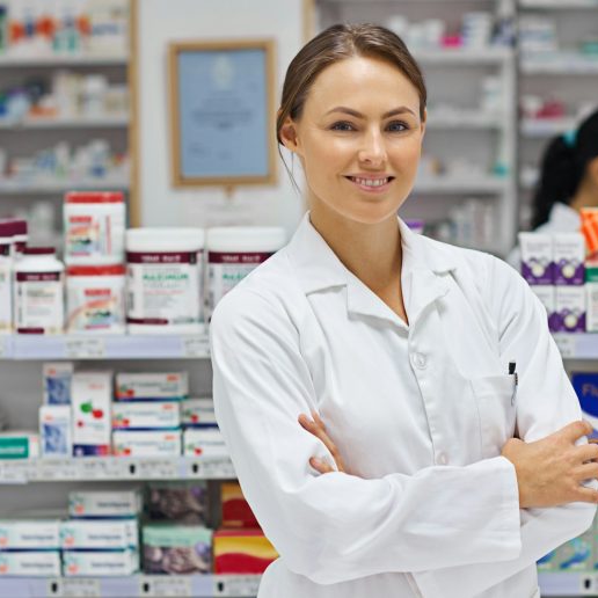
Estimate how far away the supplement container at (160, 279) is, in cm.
264.6
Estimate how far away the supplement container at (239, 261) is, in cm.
264.5
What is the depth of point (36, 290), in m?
2.67
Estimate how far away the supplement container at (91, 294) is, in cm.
268.2
